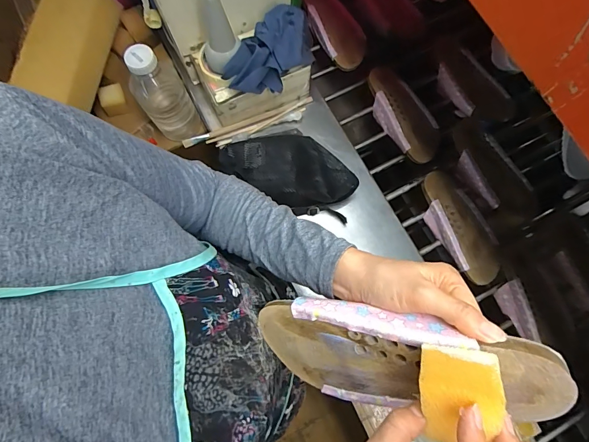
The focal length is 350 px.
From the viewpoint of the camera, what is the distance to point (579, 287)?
2.188 ft

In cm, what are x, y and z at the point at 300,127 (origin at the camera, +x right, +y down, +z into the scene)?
(1.2, -19.3, 71.9)

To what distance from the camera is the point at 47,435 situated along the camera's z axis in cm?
14.8

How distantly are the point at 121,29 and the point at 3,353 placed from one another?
86.8 cm

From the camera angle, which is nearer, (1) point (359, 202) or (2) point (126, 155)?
(2) point (126, 155)

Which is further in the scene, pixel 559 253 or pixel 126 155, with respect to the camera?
pixel 559 253

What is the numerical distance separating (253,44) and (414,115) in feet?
1.19

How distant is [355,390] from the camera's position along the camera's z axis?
0.30 meters

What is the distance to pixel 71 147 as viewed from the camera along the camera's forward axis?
191mm

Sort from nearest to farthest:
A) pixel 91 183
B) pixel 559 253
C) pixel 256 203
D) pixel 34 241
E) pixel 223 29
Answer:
pixel 34 241 → pixel 91 183 → pixel 256 203 → pixel 223 29 → pixel 559 253

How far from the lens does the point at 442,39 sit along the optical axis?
793mm

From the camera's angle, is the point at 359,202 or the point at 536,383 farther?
the point at 359,202

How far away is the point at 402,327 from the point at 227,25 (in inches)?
22.13

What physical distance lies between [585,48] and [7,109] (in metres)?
0.38

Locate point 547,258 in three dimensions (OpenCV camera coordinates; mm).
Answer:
(497, 73, 683)

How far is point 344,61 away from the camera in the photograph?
756 millimetres

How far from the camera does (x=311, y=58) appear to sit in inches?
25.26

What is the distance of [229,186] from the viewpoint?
1.243 ft

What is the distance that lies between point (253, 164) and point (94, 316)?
0.46m

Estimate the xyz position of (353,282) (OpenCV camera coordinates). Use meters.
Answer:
(0.049, 0.050, 0.285)

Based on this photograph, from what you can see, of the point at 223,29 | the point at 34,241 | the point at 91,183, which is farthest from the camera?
the point at 223,29

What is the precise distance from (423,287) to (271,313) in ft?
0.43

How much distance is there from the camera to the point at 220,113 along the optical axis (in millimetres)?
651
